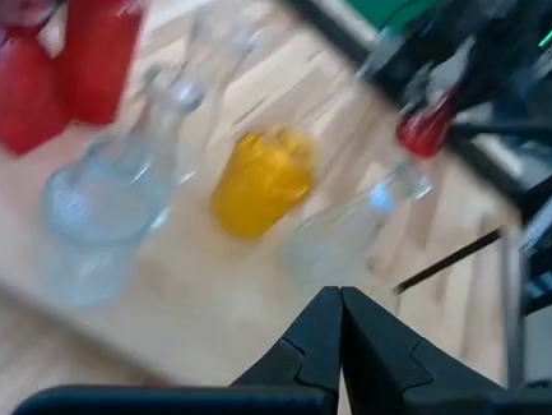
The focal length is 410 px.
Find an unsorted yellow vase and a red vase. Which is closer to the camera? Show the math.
Unsorted yellow vase: pixel (268, 178), depth ≈ 31.7 cm
Red vase: pixel (10, 97), depth ≈ 27.6 cm
Depths: 27.6 < 31.7
Answer: red vase
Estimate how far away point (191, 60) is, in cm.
27.7
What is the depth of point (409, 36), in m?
0.715
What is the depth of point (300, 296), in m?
0.381
